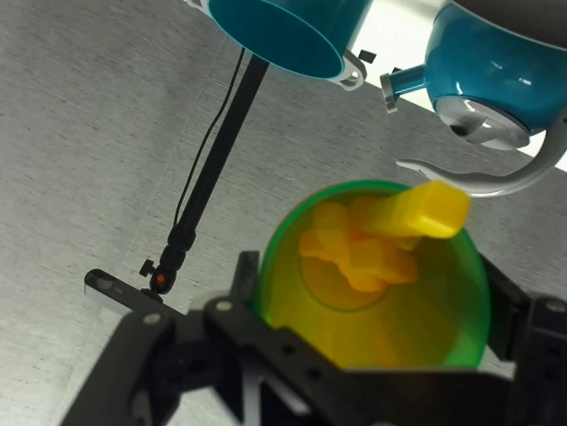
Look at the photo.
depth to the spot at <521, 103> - 0.286 metres
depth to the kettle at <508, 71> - 0.277 metres
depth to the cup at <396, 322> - 0.170 metres
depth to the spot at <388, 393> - 0.088 metres
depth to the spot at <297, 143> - 1.021 metres
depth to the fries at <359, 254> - 0.168 metres
